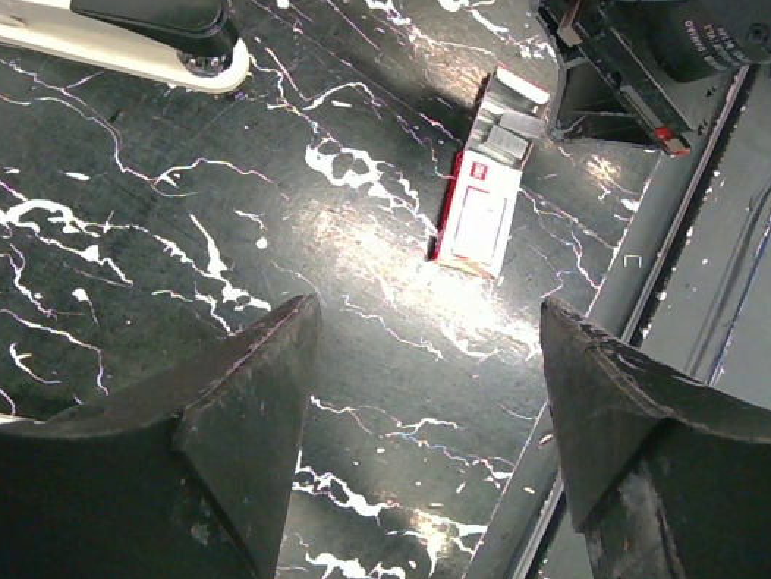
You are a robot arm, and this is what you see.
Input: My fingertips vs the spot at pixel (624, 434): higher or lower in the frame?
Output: In the frame, the fingertips appear higher than the spot at pixel (624, 434).
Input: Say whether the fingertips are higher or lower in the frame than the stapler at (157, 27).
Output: The fingertips are lower in the frame.
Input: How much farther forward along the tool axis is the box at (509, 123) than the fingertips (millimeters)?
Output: 198mm or so.
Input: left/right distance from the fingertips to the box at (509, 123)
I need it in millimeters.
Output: My estimate is 46mm right.
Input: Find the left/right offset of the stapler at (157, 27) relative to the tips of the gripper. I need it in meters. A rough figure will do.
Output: Estimate: 0.12m left.
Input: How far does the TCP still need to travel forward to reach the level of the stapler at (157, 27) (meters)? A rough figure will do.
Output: Something like 0.15m.
